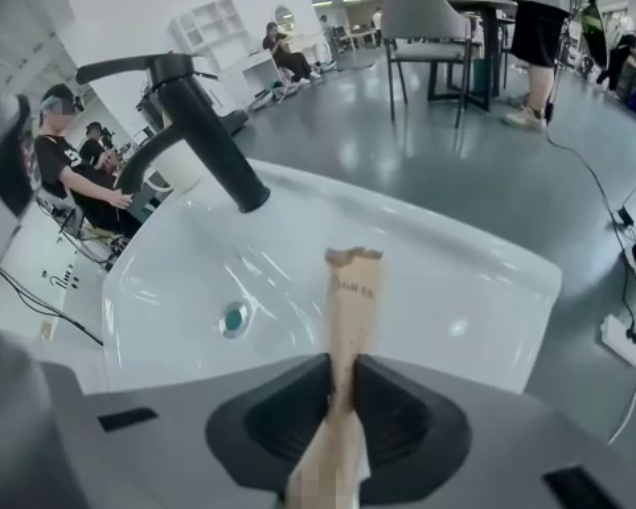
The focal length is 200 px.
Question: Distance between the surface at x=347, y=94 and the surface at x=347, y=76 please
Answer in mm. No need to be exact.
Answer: 1066

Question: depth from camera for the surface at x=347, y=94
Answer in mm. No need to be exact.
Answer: 1770

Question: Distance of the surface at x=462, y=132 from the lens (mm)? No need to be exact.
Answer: 870

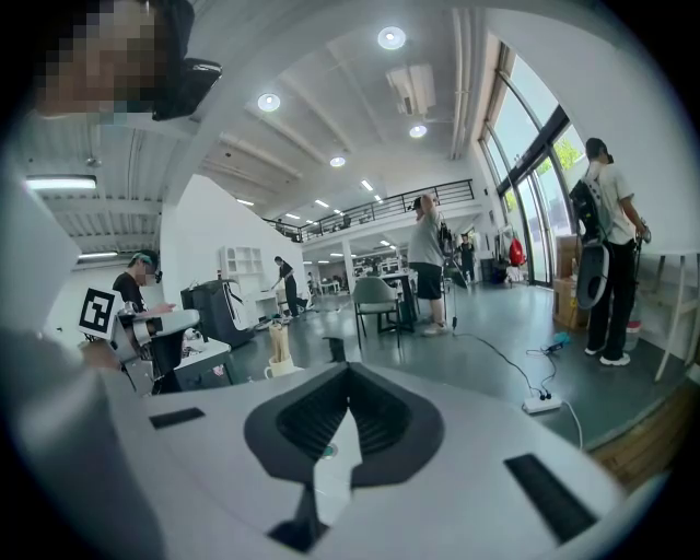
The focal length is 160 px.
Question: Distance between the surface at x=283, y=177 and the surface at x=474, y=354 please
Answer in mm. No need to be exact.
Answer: 9246

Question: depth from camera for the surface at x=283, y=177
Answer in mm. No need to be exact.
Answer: 6904

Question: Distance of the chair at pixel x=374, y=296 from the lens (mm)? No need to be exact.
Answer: 1589

